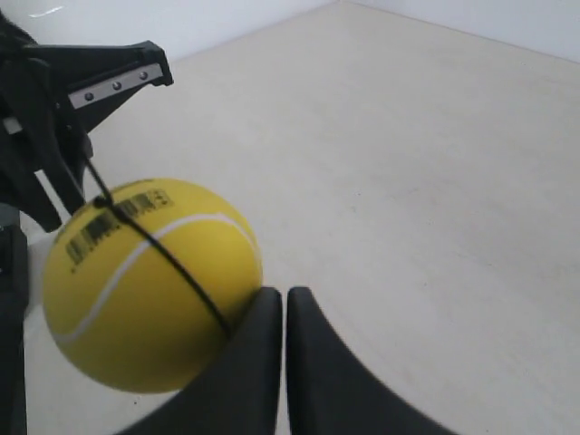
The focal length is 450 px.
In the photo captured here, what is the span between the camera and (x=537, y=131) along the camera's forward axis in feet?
1.562

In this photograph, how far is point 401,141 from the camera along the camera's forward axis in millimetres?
497

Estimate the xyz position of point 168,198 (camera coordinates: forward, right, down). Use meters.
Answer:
(0.121, -0.033, 0.000)

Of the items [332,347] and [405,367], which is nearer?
[332,347]

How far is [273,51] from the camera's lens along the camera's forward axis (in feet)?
2.554

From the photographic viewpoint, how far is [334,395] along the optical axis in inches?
2.72

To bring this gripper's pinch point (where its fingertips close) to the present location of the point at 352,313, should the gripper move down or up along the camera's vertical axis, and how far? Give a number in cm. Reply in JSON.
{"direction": "down", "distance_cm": 5.1}

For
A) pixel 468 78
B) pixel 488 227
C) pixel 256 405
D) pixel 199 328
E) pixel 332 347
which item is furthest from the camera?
pixel 468 78

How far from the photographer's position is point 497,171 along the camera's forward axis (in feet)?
1.415

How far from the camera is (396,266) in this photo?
0.354m

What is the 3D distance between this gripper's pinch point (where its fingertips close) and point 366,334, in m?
0.205

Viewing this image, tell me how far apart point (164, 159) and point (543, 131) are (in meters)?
0.423

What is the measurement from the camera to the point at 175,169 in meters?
0.519

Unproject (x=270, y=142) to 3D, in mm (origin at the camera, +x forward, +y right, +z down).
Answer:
(537, -22, -68)

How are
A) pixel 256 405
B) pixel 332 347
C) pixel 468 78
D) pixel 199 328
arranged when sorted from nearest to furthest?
pixel 256 405 → pixel 332 347 → pixel 199 328 → pixel 468 78

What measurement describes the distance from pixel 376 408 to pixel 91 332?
0.234ft

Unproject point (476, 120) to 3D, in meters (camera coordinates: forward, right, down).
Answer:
(0.511, 0.213, -0.090)

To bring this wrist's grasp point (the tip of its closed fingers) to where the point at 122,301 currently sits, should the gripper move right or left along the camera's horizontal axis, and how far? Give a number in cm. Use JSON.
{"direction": "left", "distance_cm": 3.9}

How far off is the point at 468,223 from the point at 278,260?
165 mm

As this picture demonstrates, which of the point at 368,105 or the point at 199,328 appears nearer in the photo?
the point at 199,328

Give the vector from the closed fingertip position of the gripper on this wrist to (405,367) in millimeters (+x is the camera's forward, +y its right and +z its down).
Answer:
(166, 75, 75)

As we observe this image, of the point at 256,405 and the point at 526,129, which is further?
the point at 526,129

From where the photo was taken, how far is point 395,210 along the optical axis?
40.8cm

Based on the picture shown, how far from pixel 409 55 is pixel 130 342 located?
668mm

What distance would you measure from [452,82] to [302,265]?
0.367m

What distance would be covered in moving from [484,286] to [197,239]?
10.83 inches

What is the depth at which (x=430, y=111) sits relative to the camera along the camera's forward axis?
542 mm
